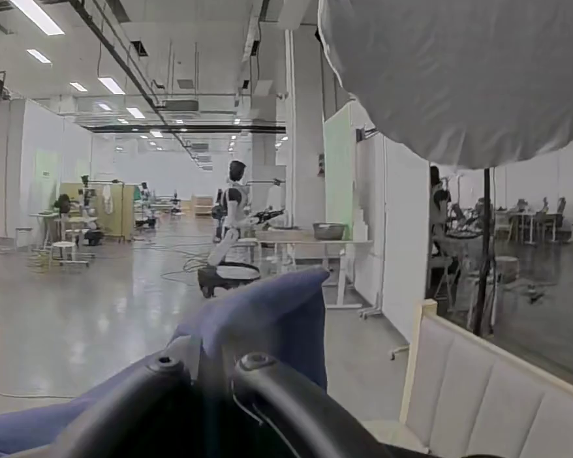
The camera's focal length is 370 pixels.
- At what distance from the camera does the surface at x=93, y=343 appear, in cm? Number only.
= 264.2
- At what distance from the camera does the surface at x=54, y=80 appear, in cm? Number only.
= 637.6
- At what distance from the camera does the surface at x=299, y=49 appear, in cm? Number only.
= 573.0
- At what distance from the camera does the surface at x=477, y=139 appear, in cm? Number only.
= 95.9
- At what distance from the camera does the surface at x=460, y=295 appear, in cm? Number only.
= 416.0
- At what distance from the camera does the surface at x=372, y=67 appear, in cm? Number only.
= 91.4
